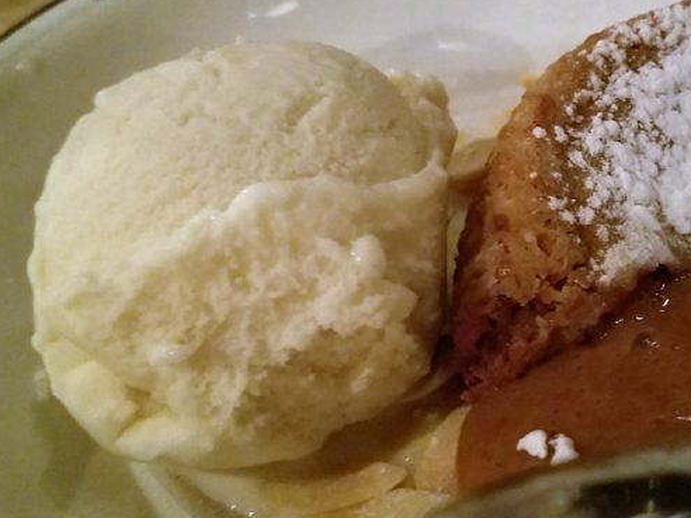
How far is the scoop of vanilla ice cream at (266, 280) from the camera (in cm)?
15.3
